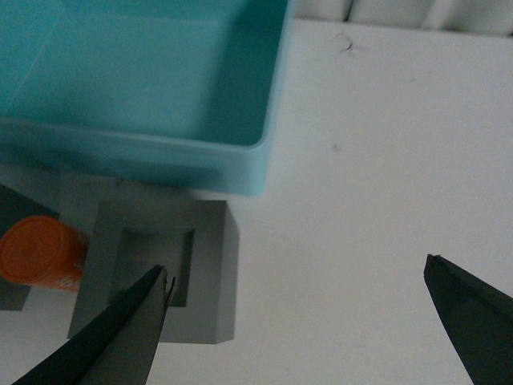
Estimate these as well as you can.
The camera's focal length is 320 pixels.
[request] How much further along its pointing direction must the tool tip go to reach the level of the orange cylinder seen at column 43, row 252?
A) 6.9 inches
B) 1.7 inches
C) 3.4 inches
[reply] C
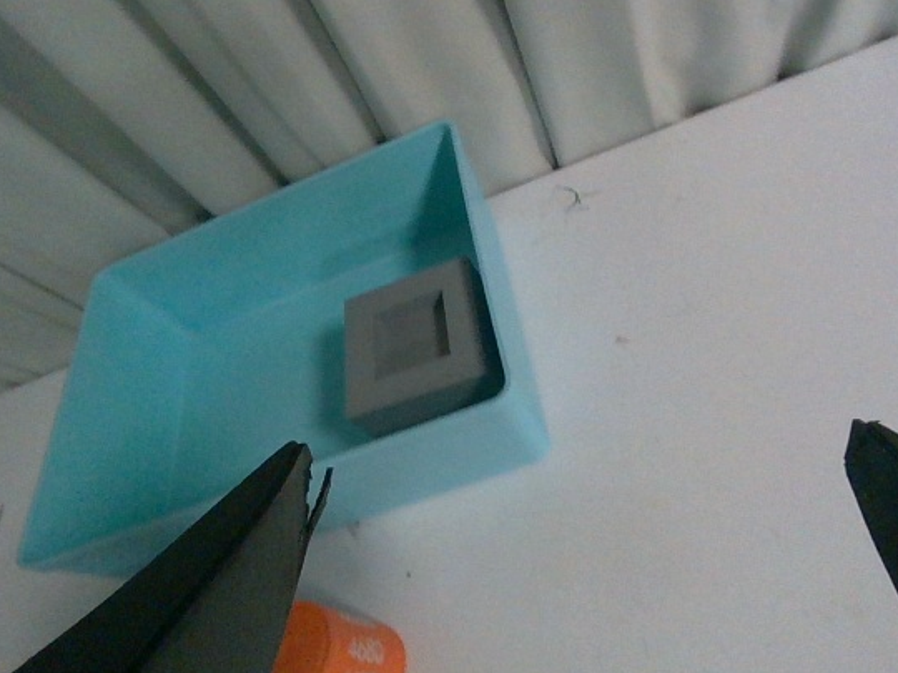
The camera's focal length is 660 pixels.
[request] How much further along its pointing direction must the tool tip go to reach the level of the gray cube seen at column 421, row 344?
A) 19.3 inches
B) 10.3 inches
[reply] B
